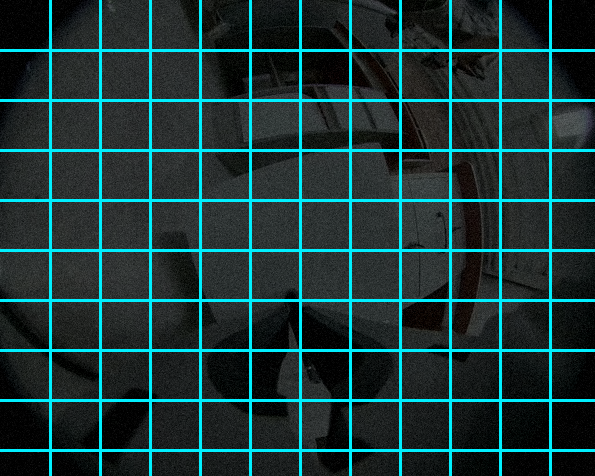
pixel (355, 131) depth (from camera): 38cm
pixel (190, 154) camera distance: 22cm
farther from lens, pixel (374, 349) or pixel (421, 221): pixel (421, 221)
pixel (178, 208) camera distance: 18cm
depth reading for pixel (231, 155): 38cm
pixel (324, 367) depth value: 8cm
